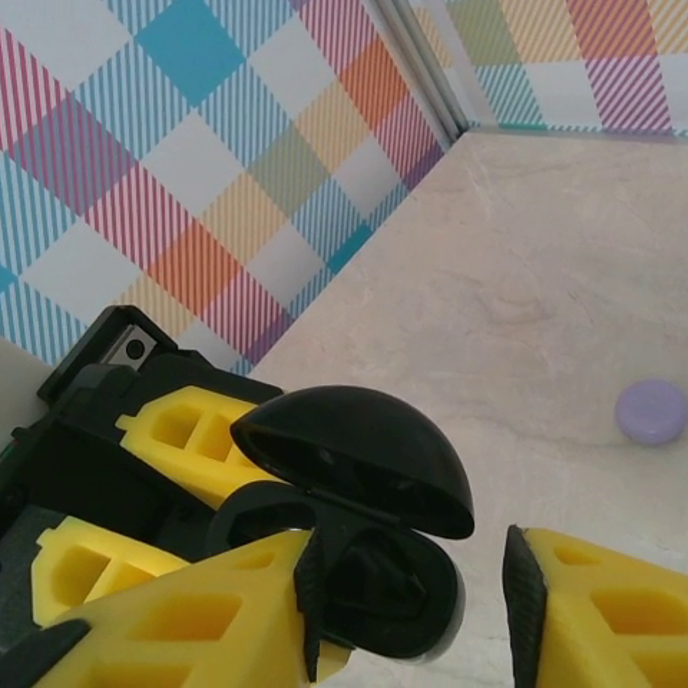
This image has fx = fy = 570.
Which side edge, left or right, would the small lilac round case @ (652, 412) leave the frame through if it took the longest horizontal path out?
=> Left
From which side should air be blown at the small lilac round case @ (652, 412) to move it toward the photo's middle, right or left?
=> Right
